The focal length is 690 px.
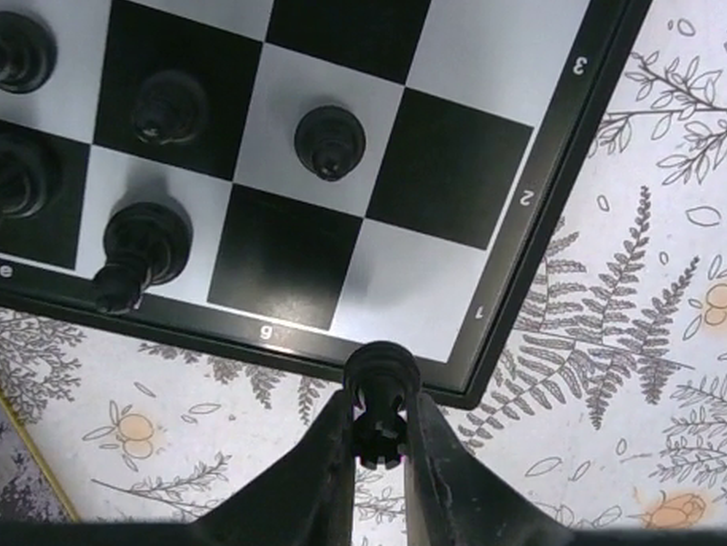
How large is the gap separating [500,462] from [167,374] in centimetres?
10.7

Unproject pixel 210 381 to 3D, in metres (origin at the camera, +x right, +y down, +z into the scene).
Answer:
(-0.044, 0.032, 0.201)

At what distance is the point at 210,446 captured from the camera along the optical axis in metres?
0.210

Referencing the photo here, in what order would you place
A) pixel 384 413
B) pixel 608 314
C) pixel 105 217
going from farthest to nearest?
pixel 608 314
pixel 105 217
pixel 384 413

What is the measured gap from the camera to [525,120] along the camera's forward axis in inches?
6.27

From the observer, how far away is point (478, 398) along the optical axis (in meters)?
0.189

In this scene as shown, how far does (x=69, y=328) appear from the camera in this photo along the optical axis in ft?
0.632

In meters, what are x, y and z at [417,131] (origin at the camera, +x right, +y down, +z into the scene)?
(0.012, -0.032, 0.159)

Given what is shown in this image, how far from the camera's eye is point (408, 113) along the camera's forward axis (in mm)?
157

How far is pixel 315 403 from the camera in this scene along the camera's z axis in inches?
8.11

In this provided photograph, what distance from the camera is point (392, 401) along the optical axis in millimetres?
139

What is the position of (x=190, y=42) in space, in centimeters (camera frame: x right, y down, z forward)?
(-3.6, -4.8, 14.9)

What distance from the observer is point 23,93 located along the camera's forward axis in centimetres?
14.7

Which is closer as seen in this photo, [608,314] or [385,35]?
[385,35]

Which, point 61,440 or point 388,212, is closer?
point 388,212

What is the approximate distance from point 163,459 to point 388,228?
0.106 meters

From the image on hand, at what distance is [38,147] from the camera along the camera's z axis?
0.506 feet

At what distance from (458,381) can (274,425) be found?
2.36 inches

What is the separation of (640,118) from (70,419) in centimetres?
18.1

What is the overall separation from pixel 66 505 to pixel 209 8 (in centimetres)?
15.8

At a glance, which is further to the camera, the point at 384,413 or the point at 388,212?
the point at 388,212

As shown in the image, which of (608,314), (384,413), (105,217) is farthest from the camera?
(608,314)

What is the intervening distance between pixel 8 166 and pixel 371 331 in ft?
0.297
